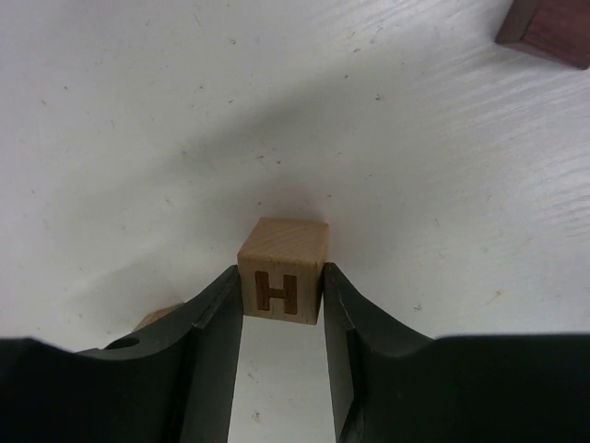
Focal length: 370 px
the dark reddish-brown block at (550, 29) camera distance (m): 0.09
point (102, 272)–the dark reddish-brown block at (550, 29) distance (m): 0.22
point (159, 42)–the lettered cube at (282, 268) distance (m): 0.10
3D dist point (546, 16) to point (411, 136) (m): 0.05
